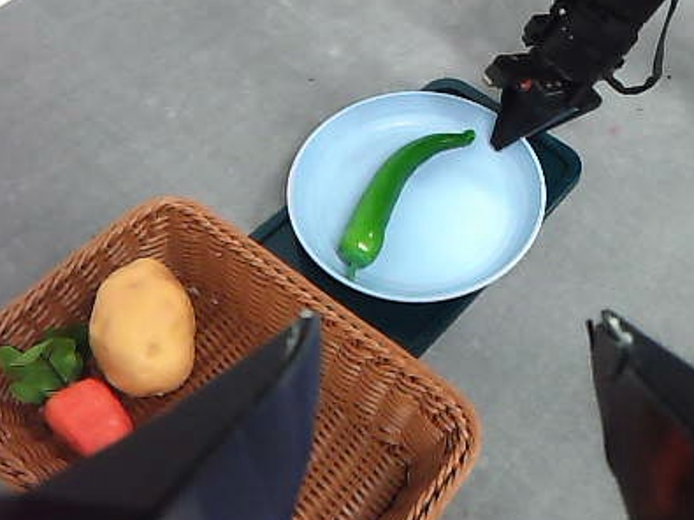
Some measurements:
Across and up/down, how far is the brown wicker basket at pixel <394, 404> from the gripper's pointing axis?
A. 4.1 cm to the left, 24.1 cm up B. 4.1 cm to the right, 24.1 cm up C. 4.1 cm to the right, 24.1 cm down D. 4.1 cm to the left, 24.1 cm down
D
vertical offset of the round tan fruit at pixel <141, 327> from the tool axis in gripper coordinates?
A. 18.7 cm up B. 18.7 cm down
B
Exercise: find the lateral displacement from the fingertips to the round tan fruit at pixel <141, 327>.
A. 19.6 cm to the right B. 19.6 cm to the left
B
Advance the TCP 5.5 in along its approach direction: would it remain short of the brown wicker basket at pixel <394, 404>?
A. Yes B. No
A
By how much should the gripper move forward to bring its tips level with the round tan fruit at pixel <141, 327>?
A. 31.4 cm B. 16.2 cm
A
